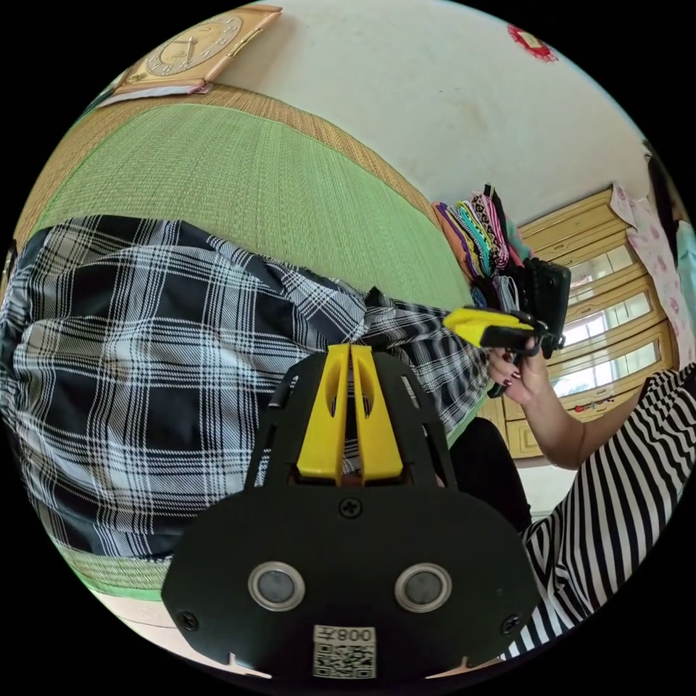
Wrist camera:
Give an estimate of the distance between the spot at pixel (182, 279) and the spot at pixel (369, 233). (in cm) 31.9 cm
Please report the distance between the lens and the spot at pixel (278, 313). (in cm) 17.4 cm
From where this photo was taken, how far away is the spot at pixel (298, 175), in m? 0.259 m
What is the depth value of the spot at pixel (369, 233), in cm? 33.6 cm
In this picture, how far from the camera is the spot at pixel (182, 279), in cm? 12.1 cm
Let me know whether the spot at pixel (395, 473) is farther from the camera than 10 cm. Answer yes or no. no
